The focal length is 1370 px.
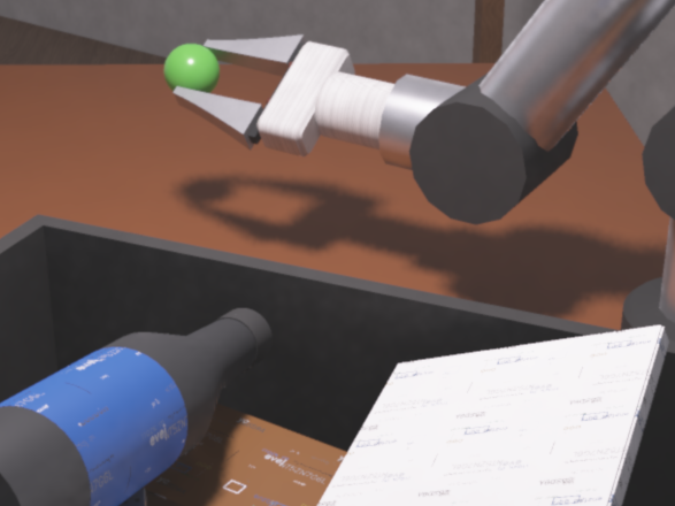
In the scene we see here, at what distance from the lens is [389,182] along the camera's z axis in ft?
3.673

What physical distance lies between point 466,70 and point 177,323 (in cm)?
70.3

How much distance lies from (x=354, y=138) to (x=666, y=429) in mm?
347

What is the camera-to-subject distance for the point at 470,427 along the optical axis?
59.2 cm

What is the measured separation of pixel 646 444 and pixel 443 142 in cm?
27.2

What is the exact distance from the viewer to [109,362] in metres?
0.577

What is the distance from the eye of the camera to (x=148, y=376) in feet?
1.899

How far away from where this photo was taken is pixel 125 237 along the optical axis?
2.439ft

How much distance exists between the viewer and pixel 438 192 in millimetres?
876

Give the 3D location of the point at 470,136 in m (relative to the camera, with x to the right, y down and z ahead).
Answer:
(0.083, -0.073, 0.848)

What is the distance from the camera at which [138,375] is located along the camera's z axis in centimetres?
57.5

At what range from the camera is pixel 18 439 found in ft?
1.658

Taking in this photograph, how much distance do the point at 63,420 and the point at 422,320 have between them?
0.216 meters

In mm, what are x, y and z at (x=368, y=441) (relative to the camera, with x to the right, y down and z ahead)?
(14, 85, 615)

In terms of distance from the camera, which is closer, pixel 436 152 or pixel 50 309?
pixel 50 309
